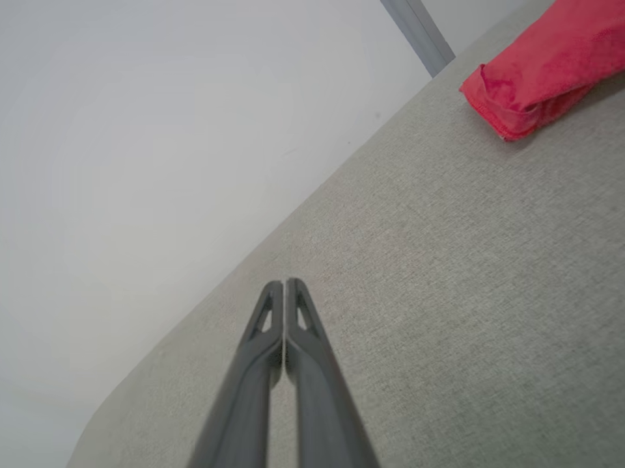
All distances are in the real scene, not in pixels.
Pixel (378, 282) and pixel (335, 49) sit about 0.43 meters from each other.
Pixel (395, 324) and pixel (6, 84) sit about 0.64 meters from each other.
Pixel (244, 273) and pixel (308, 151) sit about 0.28 meters from each other.
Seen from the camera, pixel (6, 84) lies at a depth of 0.44 meters.
